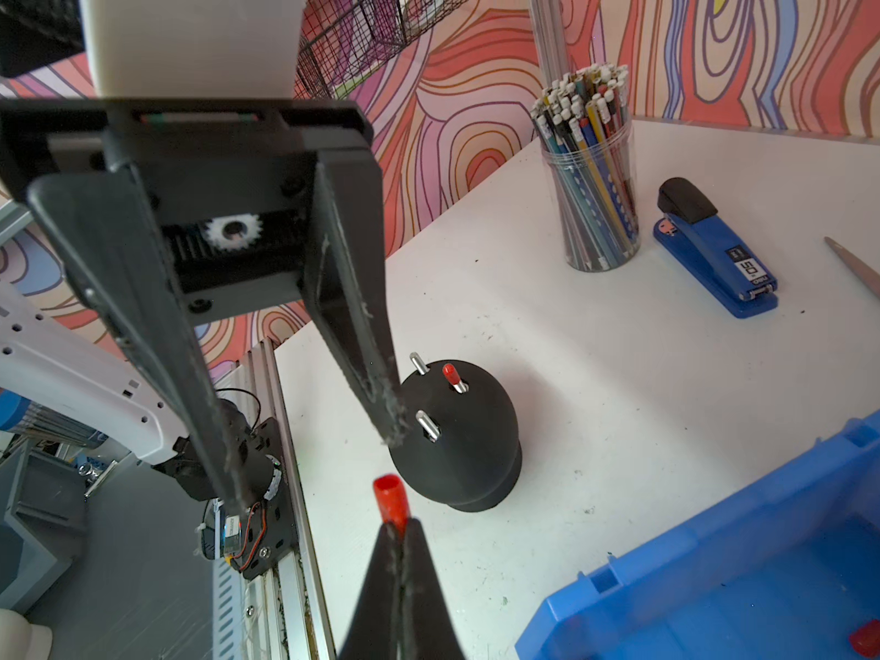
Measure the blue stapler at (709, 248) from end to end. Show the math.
Physical size ~ 14.9 cm
Endpoints: (659, 194), (766, 310)
Apparent size = sqrt((766 - 659)**2 + (310 - 194)**2) = 158 px
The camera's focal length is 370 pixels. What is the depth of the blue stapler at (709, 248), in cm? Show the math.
Distance from the camera = focal length * physical size / apparent size = 370 * 14.9 / 158 = 34.9 cm
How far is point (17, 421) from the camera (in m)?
0.576
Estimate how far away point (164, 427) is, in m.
0.374
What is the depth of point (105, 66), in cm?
9.6
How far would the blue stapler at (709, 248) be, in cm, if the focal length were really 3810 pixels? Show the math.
Distance from the camera = focal length * physical size / apparent size = 3810 * 14.9 / 158 = 359.3 cm
